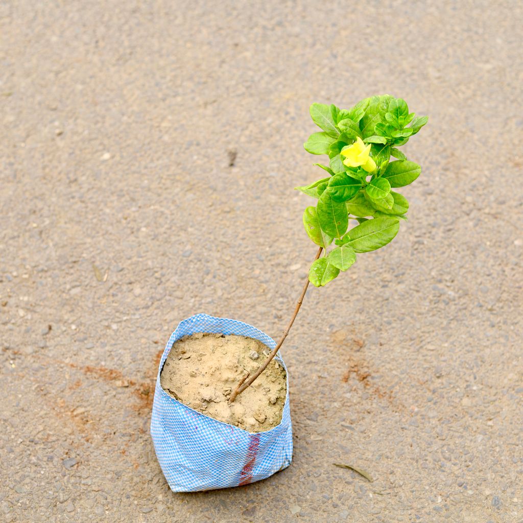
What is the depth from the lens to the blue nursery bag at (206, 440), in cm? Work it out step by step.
Edges: (207, 314), (207, 491)
True size parallel to the image plane ≈ 21.0 cm
Size in pixels = 491 − 314 = 177 px
Focal length ≈ 1970 px
Depth = focal length × true size / size in pixels = 1970 × 21.0 / 177 = 233.7 cm
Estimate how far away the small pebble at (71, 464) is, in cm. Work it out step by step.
Edges: (62, 463), (78, 463)
True size parallel to the image plane ≈ 1.9 cm
Size in pixels = 78 − 62 = 16 px
Depth = focal length × true size / size in pixels = 1970 × 1.9 / 16 = 233.9 cm
